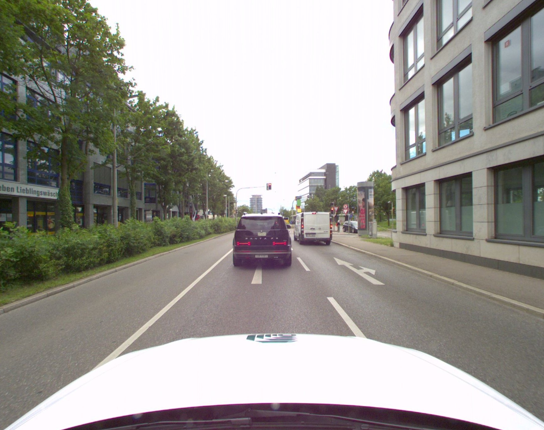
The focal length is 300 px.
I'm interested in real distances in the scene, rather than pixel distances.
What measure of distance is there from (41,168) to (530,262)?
28.0m

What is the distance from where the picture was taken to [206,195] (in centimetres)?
5453

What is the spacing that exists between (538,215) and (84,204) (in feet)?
96.0

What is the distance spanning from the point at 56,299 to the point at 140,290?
165cm

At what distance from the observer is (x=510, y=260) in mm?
7803

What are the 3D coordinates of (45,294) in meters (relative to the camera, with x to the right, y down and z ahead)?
(-4.88, 1.69, 6.43)

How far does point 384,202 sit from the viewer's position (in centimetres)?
5666

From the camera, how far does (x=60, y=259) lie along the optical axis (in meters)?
8.40

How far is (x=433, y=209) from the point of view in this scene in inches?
447

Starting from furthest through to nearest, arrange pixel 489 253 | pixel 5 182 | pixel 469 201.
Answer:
pixel 5 182
pixel 469 201
pixel 489 253

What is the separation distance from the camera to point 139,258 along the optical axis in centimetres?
1211

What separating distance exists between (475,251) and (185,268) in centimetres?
889

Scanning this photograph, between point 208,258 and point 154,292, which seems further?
point 208,258

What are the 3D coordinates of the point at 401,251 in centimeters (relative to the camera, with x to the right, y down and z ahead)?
(528, 148, 1252)

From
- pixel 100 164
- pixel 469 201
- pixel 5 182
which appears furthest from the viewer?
pixel 100 164

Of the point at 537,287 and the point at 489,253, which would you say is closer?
the point at 537,287

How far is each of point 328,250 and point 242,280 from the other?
7.78m

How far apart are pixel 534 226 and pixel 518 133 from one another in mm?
2269

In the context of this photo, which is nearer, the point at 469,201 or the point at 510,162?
the point at 510,162

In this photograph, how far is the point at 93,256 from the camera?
917 cm

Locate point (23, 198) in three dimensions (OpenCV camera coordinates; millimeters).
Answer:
(-15683, -1012, 18861)

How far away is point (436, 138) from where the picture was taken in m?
11.4

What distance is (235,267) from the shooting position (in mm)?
9550
